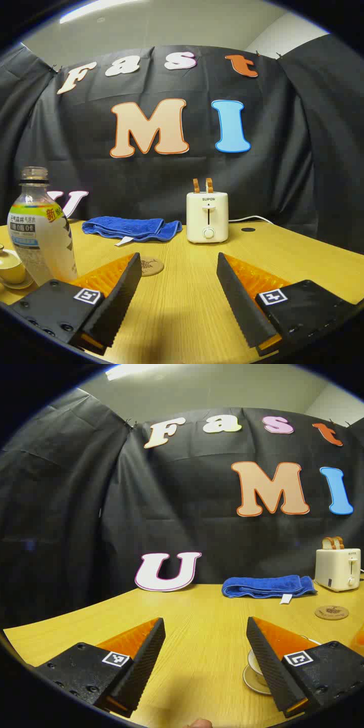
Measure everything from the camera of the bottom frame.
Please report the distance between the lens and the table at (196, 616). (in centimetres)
Approx. 37.7 centimetres.
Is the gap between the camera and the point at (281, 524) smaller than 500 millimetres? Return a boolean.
False
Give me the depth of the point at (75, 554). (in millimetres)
Approx. 654 millimetres.
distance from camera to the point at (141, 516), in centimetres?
Approx. 94.6 centimetres.
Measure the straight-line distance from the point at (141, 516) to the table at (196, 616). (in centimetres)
Approx. 75.2 centimetres.
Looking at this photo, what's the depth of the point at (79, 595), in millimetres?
Approx. 633 millimetres.
